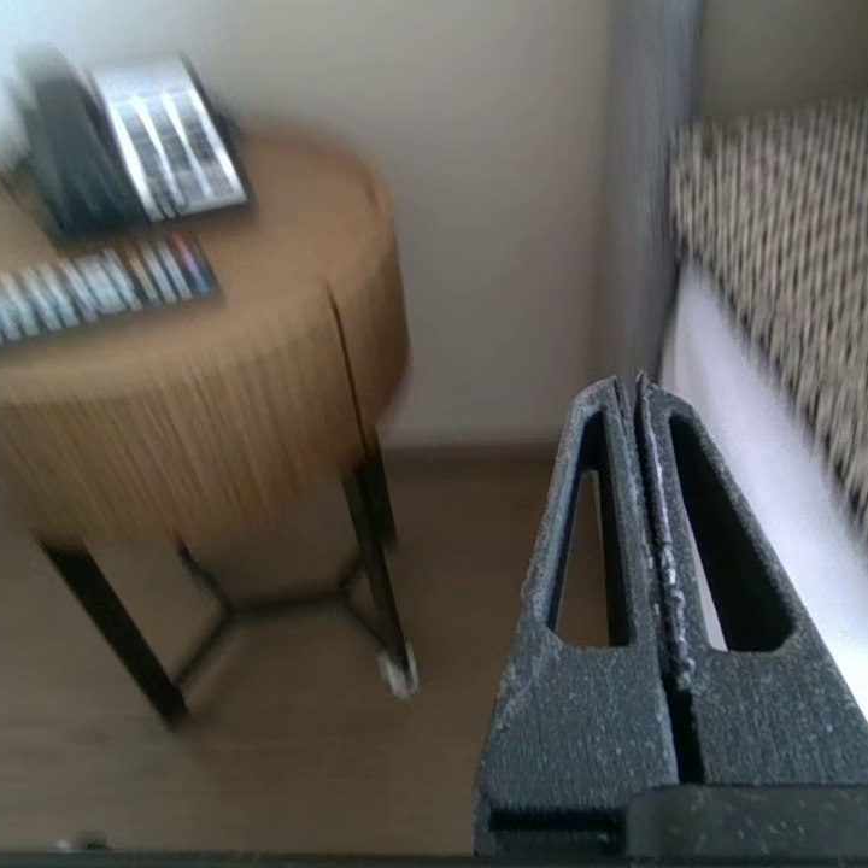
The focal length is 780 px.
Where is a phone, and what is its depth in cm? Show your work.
Position in the image: (133, 158)
Edges: (27, 157), (219, 117)
Span in the image = √((219 - 27)² + (157 - 117)²) = 196 px
True span ≈ 14.3 cm
Distance from the camera = focal length · true span / span in the image = 780 · 14.3 / 196 = 56.9 cm
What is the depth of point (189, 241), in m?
0.58
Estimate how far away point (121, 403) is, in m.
0.47
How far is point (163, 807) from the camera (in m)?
0.84
